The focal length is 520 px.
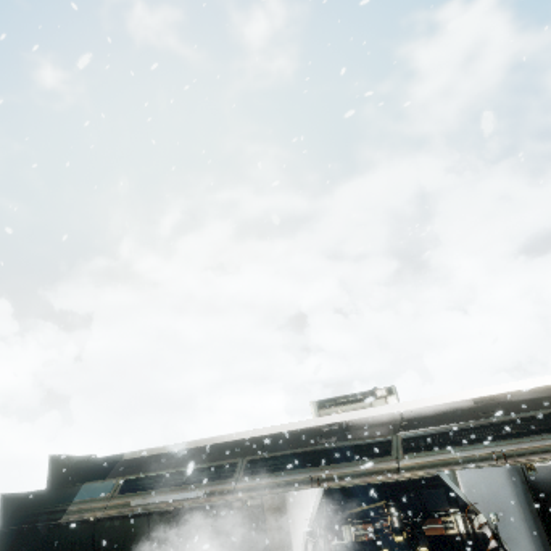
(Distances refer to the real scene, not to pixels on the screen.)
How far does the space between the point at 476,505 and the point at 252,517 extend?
4.45 m

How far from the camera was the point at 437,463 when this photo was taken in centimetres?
1062

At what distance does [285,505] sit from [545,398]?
599 cm

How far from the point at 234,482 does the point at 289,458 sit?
4.80 metres

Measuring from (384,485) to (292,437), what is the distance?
497 cm

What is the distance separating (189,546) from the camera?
11291 mm

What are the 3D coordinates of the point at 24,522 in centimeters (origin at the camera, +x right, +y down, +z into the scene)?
(-683, 669, 1341)

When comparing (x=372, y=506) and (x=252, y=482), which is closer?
(x=252, y=482)

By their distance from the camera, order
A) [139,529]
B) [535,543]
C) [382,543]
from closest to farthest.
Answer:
[535,543] → [139,529] → [382,543]

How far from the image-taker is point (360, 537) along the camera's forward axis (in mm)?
18152

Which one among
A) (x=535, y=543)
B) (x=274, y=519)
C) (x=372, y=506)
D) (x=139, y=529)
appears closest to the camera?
(x=535, y=543)

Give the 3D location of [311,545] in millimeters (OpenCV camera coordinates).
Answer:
(536, 5035, 10217)

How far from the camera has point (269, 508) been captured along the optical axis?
35.3 feet

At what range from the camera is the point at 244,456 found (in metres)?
13.8

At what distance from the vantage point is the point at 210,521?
1131 centimetres

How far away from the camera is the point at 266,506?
10819mm

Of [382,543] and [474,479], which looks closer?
[474,479]

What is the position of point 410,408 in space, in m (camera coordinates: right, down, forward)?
(3.12, 3.27, 13.68)

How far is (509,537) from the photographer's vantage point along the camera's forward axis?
916 centimetres

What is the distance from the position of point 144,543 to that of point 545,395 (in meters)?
9.32

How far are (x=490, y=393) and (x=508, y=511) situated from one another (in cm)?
415

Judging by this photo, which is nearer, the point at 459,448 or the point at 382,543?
the point at 459,448

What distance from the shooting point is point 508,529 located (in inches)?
363
